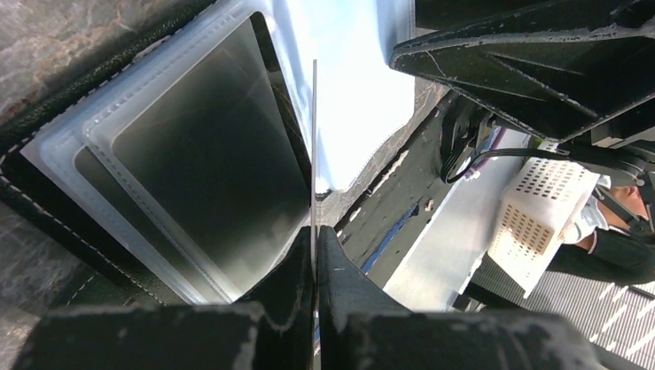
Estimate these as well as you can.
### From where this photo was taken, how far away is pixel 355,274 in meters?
Roughly 0.097 meters

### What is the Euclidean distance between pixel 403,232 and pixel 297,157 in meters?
Roughly 0.179 meters

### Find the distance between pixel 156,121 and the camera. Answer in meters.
Roughly 0.089 meters

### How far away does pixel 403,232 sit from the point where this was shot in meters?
Roughly 0.297 meters

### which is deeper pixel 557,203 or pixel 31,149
Pixel 557,203

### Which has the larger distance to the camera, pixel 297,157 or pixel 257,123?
Pixel 297,157

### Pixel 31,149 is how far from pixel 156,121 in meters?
Roughly 0.025 meters

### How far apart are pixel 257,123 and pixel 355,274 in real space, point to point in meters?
Roughly 0.053 meters

